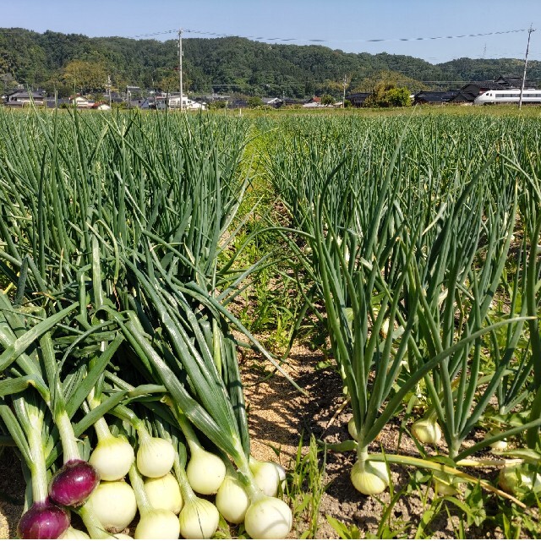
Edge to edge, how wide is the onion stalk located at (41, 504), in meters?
0.021 m
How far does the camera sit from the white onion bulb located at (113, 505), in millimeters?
1233 mm
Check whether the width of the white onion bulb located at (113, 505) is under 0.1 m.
yes
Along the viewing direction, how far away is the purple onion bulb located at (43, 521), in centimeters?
116.4 cm
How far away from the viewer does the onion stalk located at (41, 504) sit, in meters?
1.201 m
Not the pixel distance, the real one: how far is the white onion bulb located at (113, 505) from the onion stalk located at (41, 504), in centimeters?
10.8 cm
